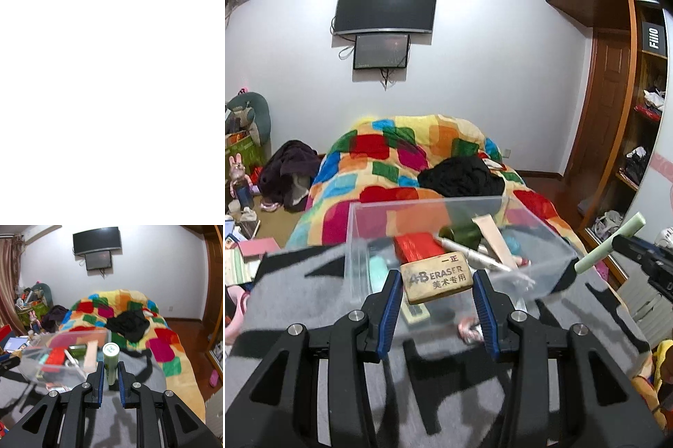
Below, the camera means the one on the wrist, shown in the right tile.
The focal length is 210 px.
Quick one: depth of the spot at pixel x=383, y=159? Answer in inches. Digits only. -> 29.2
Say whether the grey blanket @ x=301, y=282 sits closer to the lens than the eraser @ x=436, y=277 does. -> No.
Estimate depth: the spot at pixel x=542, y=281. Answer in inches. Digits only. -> 9.0
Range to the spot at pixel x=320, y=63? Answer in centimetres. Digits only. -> 101.8
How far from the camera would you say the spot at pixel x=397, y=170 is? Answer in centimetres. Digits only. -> 75.7
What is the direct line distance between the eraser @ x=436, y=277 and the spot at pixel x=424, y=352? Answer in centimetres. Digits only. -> 11.8
